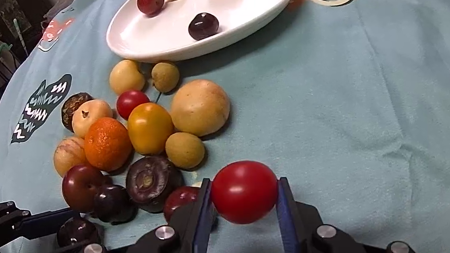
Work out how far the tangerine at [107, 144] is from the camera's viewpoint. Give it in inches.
about 6.8 in

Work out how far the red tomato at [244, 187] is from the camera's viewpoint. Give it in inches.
about 4.1 in

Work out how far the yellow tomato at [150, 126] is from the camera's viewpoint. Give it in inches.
about 6.7 in

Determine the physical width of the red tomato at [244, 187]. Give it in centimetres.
about 3.1 cm

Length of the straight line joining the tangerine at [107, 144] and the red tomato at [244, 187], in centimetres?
about 12.9 cm

